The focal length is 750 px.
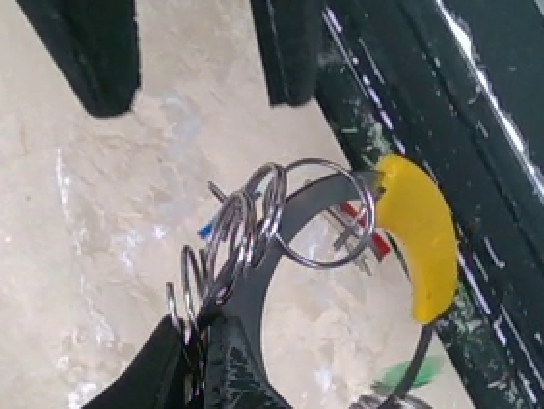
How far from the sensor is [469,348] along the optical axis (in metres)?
0.454

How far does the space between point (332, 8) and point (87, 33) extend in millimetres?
397

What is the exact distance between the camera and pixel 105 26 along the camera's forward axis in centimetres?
9.2

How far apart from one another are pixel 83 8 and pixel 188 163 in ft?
1.255

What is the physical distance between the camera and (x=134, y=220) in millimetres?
468

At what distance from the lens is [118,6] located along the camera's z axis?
3.75 inches

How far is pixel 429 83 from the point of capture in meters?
0.459

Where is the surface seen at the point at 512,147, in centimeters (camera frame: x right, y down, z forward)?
(14.3, -3.4, 45.3)

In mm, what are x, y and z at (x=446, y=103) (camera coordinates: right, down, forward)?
(105, -61, 457)

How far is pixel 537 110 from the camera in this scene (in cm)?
45.1

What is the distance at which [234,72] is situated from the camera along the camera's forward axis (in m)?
0.470

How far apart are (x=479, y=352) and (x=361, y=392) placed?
0.245 ft

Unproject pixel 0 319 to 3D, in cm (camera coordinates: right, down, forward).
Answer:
(-17.2, 7.3, 46.9)

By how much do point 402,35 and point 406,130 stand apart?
0.058 metres

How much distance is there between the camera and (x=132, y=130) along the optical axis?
47.1 centimetres

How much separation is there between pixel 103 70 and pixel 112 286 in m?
0.387

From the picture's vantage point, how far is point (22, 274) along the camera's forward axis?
0.470 meters

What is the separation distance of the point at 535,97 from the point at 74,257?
29.8 cm
